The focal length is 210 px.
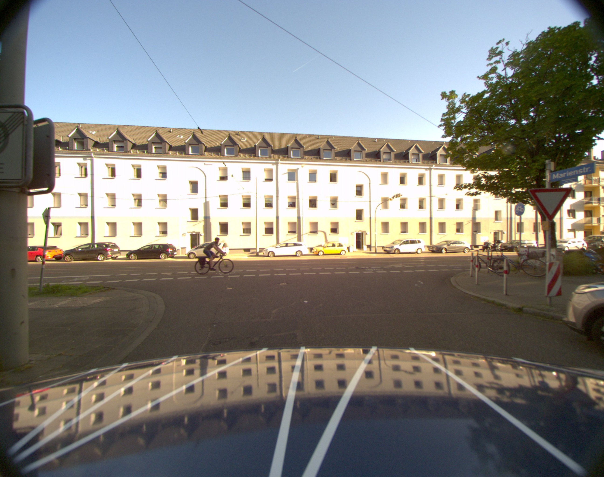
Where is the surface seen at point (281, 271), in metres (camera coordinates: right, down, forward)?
(-1.17, 1.64, 11.40)

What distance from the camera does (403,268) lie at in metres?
12.3

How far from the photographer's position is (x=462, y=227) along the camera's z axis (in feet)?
91.4

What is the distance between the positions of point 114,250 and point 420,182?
118ft

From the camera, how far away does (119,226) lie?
2252 centimetres

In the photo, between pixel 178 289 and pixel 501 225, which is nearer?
pixel 178 289

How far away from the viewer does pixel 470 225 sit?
27.6 meters

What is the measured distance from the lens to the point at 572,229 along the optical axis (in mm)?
29954

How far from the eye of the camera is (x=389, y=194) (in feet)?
85.9

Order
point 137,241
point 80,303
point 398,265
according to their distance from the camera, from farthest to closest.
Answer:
point 137,241 > point 398,265 > point 80,303

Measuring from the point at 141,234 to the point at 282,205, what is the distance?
1564cm

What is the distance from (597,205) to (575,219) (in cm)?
336

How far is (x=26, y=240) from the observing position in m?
21.8

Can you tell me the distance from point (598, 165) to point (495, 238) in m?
18.8

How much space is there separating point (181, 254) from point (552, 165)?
28192 millimetres

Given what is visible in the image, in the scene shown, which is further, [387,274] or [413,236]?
[413,236]

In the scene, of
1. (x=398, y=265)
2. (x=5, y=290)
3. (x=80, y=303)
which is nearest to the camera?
(x=5, y=290)

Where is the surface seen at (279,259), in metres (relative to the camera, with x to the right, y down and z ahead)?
(-2.09, 1.65, 18.52)

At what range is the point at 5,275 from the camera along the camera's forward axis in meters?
2.57

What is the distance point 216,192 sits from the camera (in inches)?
930

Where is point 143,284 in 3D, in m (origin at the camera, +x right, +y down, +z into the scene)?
(-6.52, 1.76, 8.67)

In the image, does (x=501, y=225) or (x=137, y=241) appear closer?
(x=137, y=241)

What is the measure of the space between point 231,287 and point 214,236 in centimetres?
1764
